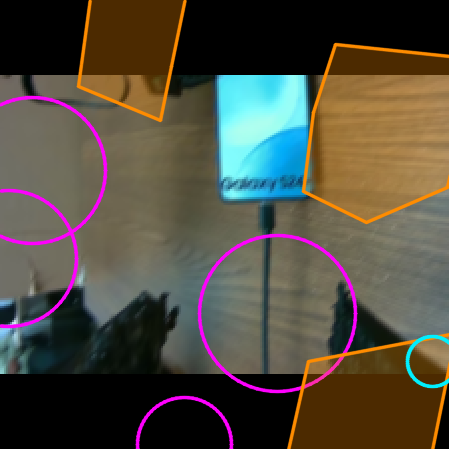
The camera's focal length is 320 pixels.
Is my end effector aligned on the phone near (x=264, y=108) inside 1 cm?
no
